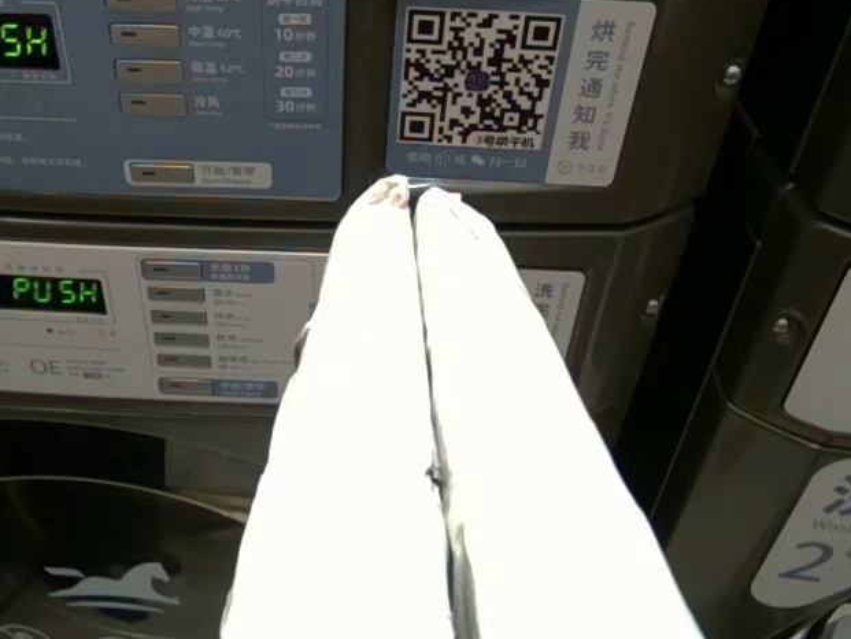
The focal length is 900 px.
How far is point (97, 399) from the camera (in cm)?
48.9
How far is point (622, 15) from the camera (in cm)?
34.7
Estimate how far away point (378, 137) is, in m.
0.382
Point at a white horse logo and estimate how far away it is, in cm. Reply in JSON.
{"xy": [100, 593], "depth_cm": 65.7}
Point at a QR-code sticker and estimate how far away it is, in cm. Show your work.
Position in the image: (477, 51)
Endpoints: (404, 73), (554, 82)
Apparent span = √((554 − 404)² + (82 − 73)²) = 150 px
Physical span ≈ 6.2 cm
Distance from the camera = focal length × physical span ÷ apparent span = 900 × 6.2 ÷ 150 = 37.2 cm
